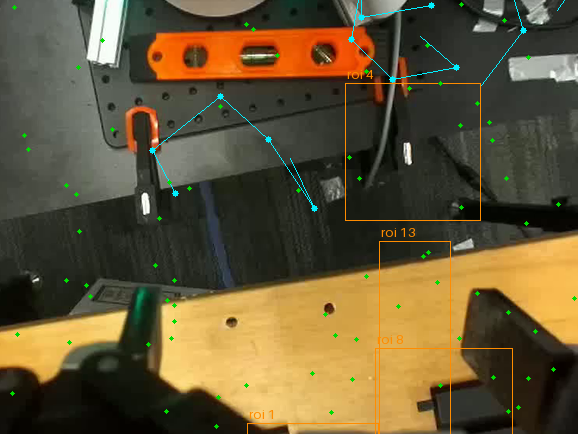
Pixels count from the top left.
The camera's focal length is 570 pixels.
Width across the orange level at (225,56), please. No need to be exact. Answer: roughly 43 millimeters
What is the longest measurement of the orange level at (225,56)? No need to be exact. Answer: roughly 204 millimeters
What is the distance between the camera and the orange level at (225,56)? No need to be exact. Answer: roughly 508 millimeters
